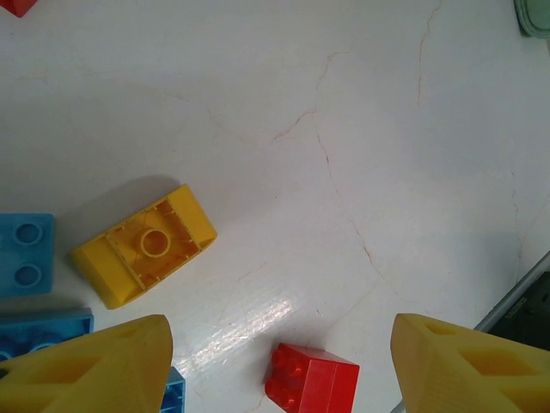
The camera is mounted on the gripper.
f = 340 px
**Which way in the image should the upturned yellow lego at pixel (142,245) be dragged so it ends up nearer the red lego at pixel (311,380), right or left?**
right

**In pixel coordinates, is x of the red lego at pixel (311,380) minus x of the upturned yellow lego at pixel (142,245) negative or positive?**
positive

